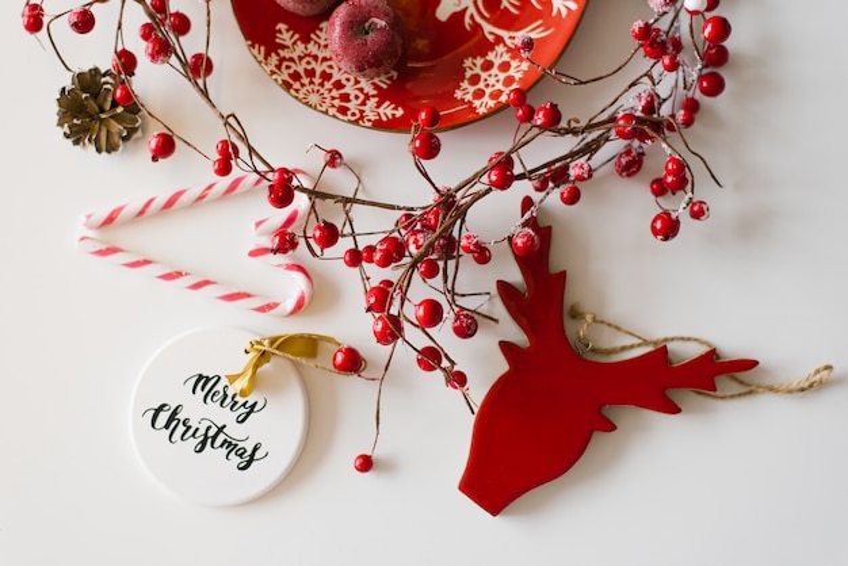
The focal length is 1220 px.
What's the distance to the candy cane near (x=188, y=278) from the camera position? Report lengths in inches. Answer: 20.4 inches, roughly.
Tell me how long the string loop on ornament near (x=642, y=341) is, end to end. Report lengths in inches. Answer: Approximately 4.3 inches.
How far does the candy cane near (x=188, y=278) extend at its longest? Report lengths in inches. Answer: That's around 3.9 inches.
Would the white ceramic round ornament near (x=217, y=419) make it through a 5 inches-wide passage? Answer: yep
How wide is the pine cone near (x=96, y=111) from the gripper's point of view? Report lengths in inches. Answer: 1.4 inches or so.
What's the grasp width for the red wooden reindeer ornament near (x=560, y=390)? Report lengths in inches. Answer: That'd be about 4.0 inches.
What's the depth of the red wooden reindeer ornament near (x=560, y=390) in this frame? Report lengths in inches. Answer: Close to 20.0 inches.
Looking at the string loop on ornament near (x=642, y=341), how wide is it? Report lengths in inches. Answer: It measures about 0.9 inches.
